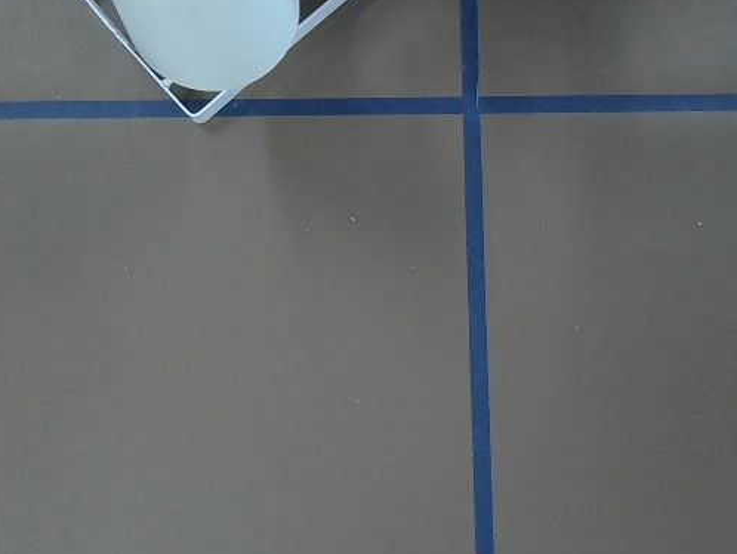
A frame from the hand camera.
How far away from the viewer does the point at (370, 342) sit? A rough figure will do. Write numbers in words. Three hundred seventy-eight millimetres.
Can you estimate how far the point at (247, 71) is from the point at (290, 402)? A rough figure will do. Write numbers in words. One hundred seventy-nine millimetres.
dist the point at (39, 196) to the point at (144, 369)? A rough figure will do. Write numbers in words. One hundred twelve millimetres.
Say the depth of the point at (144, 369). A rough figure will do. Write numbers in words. Three hundred seventy-six millimetres.
